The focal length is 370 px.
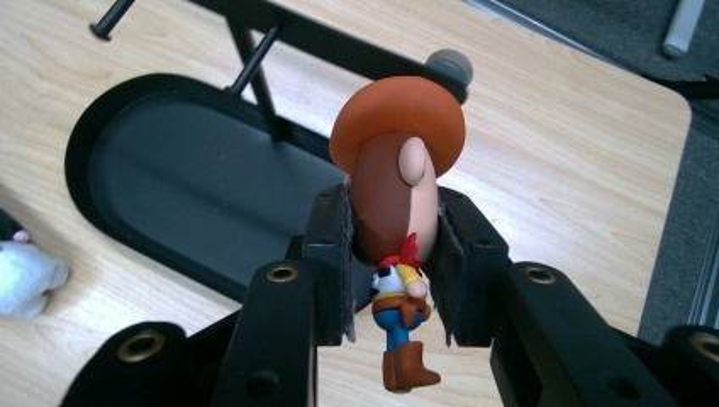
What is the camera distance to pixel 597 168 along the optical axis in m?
0.361

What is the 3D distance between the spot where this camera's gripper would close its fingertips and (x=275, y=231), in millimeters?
233

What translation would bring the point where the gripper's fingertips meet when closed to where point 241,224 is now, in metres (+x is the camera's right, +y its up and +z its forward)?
(-0.113, -0.013, 0.217)

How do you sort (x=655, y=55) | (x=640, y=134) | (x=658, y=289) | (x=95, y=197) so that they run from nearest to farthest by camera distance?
(x=95, y=197), (x=640, y=134), (x=658, y=289), (x=655, y=55)

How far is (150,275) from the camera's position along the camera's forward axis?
1.042ft

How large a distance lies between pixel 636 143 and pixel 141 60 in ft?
1.641

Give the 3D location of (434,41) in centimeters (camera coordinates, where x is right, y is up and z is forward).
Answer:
(7.9, 16.8, 38.1)

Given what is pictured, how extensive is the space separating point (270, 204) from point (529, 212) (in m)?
0.242

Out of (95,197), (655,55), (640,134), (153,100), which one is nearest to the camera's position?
(95,197)

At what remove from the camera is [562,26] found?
1.118 meters

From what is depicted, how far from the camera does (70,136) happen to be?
30.6cm

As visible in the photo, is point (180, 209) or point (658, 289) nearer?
point (180, 209)

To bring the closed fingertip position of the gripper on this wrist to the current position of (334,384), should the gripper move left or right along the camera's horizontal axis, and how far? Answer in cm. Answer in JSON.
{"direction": "left", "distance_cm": 2.9}

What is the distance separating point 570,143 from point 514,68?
95 millimetres

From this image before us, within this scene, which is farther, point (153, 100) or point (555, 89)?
point (555, 89)

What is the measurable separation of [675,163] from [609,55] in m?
0.952

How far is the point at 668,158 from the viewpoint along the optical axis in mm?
369

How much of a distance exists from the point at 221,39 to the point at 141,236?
0.205m

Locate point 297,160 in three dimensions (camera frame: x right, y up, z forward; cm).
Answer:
(-5.7, 4.0, 34.4)

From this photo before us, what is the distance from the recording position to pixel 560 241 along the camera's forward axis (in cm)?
34.4

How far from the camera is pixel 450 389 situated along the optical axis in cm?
31.1

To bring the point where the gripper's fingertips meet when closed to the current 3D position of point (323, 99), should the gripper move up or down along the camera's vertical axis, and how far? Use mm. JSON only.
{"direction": "up", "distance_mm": 108}

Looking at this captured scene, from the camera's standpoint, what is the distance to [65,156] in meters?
0.304

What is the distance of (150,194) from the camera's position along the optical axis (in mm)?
331

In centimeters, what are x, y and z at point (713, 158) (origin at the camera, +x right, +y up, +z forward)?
(103.4, 13.0, 107.0)

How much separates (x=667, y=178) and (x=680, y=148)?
38 millimetres

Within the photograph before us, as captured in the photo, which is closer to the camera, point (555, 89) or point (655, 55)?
point (555, 89)
